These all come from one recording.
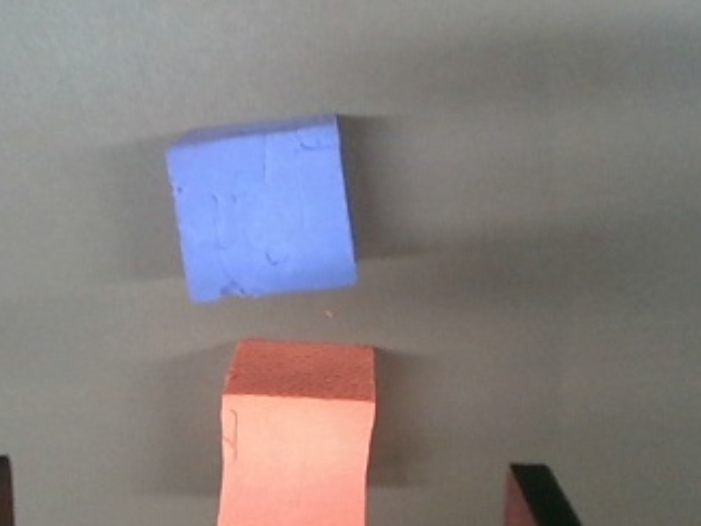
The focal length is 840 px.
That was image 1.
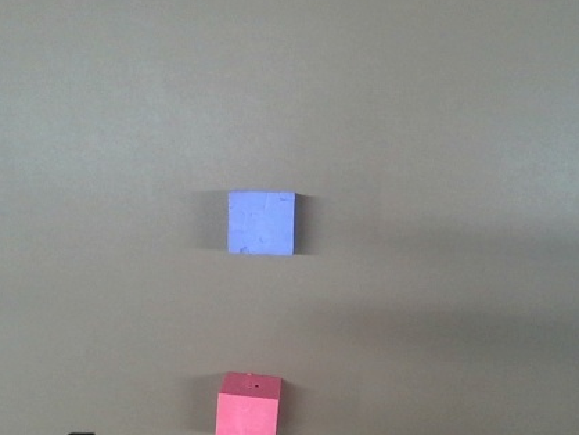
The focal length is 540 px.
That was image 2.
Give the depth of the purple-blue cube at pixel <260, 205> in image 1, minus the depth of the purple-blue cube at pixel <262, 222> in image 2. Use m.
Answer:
-0.206m
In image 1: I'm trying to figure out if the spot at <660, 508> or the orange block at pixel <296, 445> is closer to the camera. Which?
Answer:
the orange block at pixel <296, 445>
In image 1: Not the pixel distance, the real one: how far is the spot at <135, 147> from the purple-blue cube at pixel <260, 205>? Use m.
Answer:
0.084m
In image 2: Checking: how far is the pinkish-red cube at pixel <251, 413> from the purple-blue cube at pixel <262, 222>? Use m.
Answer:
0.190m
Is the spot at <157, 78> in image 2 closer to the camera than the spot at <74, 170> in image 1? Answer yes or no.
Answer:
no
